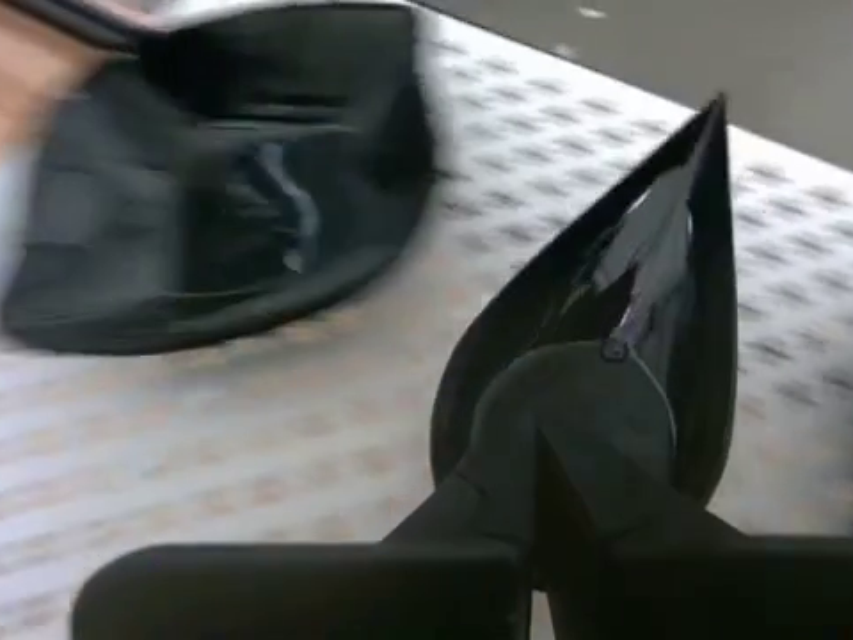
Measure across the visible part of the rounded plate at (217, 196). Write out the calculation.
Actual size ≈ 9.0 cm
Edges: (27, 208), (434, 144)
Apparent size = √((434 − 27)² + (208 − 144)²) = 412 px
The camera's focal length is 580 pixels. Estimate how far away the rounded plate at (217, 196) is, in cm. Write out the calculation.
Distance = focal length × actual size ÷ apparent size = 580 × 9.0 ÷ 412 = 12.7 cm
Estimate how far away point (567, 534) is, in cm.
7.7
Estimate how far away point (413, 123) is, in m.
0.14
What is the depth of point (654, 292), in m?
0.11
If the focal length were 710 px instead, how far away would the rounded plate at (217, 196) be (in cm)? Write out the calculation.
Distance = focal length × actual size ÷ apparent size = 710 × 9.0 ÷ 412 = 15.5 cm
